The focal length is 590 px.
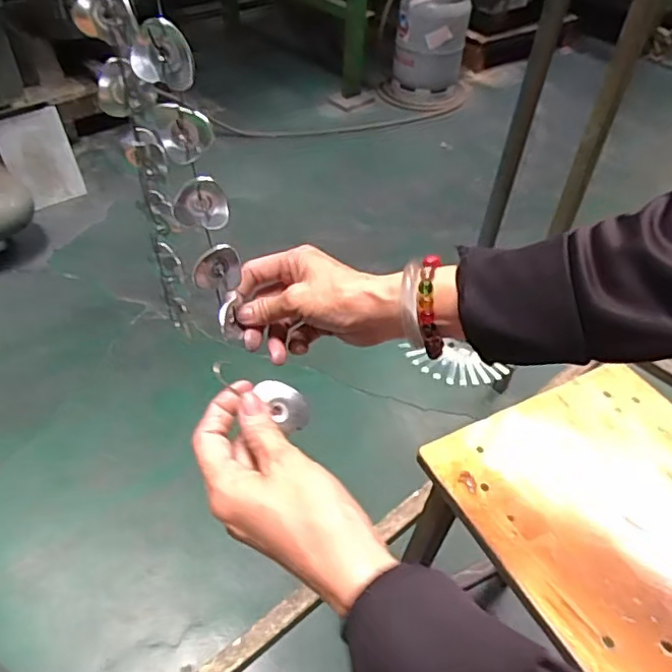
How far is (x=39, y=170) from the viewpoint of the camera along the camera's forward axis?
1.88 metres

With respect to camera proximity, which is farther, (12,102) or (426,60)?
(426,60)

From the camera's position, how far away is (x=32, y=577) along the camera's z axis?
111.6 centimetres

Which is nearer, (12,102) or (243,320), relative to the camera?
(243,320)

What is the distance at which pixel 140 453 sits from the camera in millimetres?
1326

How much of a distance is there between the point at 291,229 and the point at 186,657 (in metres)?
1.25

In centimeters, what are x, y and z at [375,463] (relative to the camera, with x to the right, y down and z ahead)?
(9.1, 29.4, 136.5)

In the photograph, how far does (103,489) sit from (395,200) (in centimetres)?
135.0

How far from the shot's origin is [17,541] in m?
1.16

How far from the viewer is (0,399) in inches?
55.97

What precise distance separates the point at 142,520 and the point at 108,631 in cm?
23.5

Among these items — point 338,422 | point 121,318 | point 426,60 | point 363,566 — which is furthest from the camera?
point 426,60

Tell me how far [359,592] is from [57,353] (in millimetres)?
1412

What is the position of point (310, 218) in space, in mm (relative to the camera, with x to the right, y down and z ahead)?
(-85, -388, 1941)

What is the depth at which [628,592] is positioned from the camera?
53.9 cm

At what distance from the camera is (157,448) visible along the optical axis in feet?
4.39

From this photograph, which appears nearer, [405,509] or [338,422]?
[405,509]

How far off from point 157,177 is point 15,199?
59.16 inches

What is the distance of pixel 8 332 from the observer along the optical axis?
5.157 ft

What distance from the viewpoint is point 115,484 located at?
127.7 cm

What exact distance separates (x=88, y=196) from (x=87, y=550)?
1325 mm

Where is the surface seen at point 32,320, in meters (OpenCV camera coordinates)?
(-0.838, -0.042, 1.593)

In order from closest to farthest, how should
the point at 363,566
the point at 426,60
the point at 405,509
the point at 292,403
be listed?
the point at 363,566 → the point at 292,403 → the point at 405,509 → the point at 426,60
